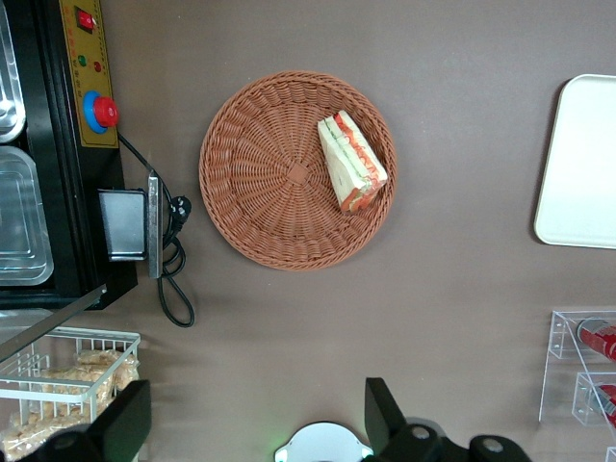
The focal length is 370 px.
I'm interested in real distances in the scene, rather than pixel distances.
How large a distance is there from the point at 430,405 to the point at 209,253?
48.6 centimetres

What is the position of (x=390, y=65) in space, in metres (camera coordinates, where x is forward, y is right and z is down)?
(0.568, 0.122, -0.259)

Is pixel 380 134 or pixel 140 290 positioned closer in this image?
pixel 380 134

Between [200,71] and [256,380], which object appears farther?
[256,380]

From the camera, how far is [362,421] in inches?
27.27

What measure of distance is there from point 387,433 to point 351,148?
0.44 m

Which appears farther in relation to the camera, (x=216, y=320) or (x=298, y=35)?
(x=216, y=320)

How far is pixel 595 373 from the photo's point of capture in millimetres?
656

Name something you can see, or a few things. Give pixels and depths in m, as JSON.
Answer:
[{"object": "basket", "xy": [261, 184], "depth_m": 0.590}]

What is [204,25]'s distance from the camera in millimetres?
558

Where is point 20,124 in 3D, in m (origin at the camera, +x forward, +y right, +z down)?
(0.483, -0.377, -0.145)

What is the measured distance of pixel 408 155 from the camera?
595 mm

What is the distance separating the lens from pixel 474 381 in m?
0.67

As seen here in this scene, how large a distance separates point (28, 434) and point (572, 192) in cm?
89.6

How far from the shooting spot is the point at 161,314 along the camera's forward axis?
0.65m

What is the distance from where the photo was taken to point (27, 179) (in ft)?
1.65

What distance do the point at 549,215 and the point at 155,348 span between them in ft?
2.33

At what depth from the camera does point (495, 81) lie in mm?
570
